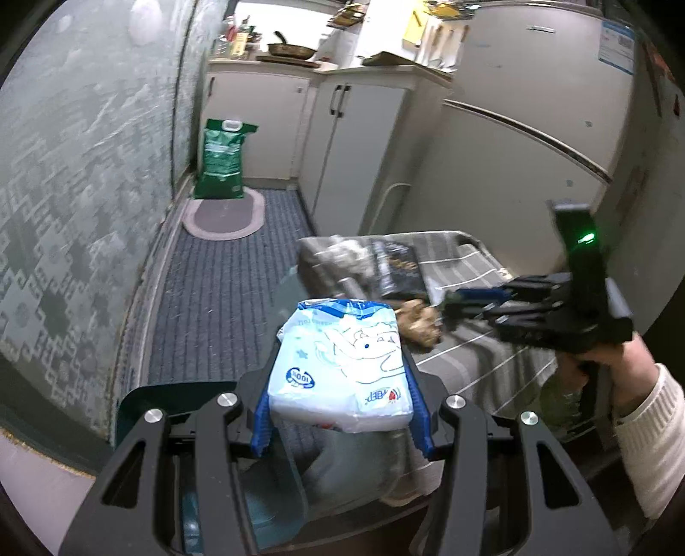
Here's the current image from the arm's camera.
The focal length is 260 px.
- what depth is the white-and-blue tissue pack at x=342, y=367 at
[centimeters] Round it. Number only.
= 10
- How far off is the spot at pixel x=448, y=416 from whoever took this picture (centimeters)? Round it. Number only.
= 7
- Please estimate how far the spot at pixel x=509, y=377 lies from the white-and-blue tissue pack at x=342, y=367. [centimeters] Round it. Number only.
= 21
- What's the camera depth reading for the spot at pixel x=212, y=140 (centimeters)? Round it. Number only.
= 104
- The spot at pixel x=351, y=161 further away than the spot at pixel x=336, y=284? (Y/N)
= Y.
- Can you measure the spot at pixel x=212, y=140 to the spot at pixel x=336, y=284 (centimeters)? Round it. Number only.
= 125
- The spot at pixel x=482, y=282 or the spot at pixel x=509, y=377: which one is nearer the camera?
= spot at pixel x=509, y=377
